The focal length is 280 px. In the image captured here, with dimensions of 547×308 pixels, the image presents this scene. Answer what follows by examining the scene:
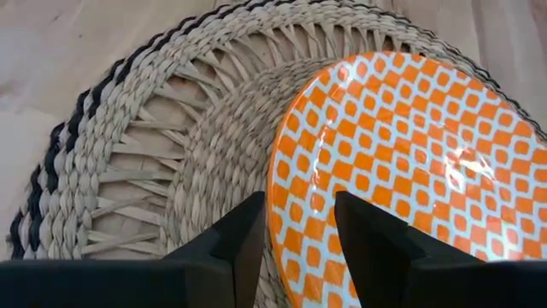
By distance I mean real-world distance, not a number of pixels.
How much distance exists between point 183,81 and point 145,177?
6.7 cm

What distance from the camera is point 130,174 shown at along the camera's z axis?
14.5 centimetres

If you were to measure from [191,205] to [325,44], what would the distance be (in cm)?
16.0

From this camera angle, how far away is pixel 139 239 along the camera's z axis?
0.14 meters

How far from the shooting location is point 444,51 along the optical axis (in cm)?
24.6

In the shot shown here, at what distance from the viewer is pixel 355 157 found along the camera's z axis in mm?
170

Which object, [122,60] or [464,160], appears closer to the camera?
[122,60]

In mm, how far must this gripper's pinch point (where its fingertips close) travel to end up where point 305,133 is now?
59

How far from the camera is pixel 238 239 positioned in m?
0.07

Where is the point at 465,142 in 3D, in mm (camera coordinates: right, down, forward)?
(138, -11, 199)

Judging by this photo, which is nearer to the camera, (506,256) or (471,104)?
(506,256)

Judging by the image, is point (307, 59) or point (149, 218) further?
point (307, 59)

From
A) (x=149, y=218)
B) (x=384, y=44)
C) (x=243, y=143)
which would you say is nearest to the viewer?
(x=149, y=218)

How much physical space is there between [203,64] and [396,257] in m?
0.17

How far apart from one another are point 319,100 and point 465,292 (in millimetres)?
135

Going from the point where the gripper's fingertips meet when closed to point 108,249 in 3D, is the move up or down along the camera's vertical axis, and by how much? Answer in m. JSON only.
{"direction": "down", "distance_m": 0.025}

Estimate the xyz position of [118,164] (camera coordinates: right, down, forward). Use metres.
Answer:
(-0.085, 0.004, 0.148)

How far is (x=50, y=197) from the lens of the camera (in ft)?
0.44

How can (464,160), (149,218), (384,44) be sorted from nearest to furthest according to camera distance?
(149,218) → (464,160) → (384,44)

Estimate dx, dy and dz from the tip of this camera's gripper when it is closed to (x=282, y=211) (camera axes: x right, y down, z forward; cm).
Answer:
(-0.7, 0.7, 2.5)

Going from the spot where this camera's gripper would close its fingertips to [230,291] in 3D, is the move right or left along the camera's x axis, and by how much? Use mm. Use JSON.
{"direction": "left", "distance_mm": 20}

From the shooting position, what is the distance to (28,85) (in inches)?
6.05

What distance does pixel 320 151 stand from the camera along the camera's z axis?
0.534 ft

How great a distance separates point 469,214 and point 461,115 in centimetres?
7.5

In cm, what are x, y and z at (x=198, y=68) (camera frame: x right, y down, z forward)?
(-5.1, -5.9, 18.3)

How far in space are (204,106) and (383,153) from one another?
11.7 centimetres

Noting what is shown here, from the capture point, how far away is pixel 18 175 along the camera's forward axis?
136 mm
